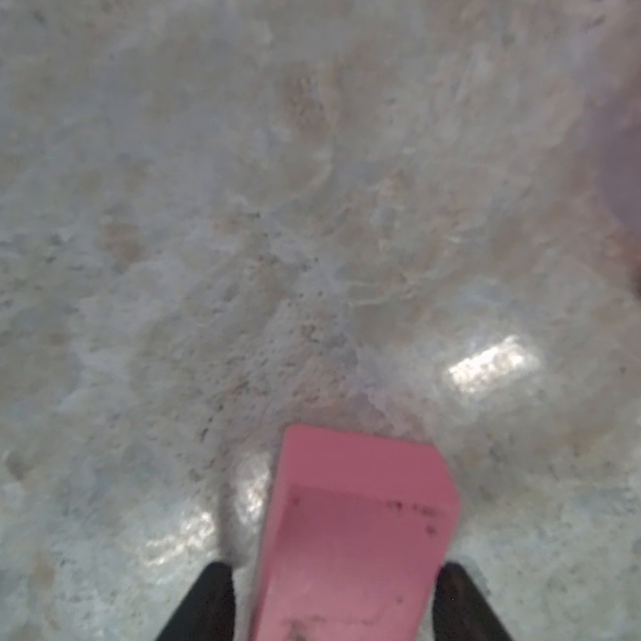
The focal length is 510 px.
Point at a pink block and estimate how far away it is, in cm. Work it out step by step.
Position in the image: (363, 499)
Endpoints: (257, 583), (423, 613)
Apparent size = √((423 - 257)² + (613 - 583)²) = 169 px
Real size ≈ 2.8 cm
Depth = focal length · real size / apparent size = 510 · 2.8 / 169 = 8.4 cm
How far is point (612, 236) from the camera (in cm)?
8.6
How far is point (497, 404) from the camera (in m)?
0.096
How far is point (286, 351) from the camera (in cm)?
9.0
